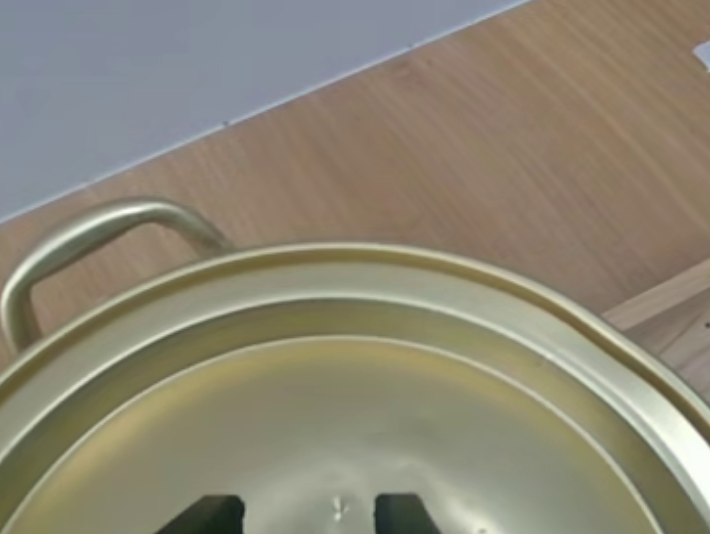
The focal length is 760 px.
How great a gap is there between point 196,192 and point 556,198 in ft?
0.43

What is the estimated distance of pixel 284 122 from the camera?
0.992ft

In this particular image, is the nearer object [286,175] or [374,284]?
[374,284]

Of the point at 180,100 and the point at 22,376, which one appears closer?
the point at 22,376

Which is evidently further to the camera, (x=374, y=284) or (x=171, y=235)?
(x=171, y=235)

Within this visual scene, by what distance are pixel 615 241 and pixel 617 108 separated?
0.06m

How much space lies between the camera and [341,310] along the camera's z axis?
0.540 ft

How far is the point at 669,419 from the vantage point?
0.15 meters

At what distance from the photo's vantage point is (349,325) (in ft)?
0.54

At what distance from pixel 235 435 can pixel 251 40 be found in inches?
6.82

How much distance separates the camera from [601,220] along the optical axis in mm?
267

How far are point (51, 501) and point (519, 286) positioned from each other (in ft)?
0.35

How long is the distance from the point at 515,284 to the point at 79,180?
18.8 cm

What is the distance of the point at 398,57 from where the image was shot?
318 millimetres

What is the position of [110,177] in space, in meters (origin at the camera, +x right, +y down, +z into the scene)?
(-0.091, -0.033, 0.293)

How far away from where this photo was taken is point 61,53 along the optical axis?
0.26 m

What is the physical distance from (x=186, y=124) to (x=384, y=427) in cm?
17.9

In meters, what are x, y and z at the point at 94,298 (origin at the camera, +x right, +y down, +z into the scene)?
(-0.088, 0.011, 0.264)

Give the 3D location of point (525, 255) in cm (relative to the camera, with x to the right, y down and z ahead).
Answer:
(5.9, -0.4, 26.1)

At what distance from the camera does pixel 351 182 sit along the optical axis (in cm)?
28.4

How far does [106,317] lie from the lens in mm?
170
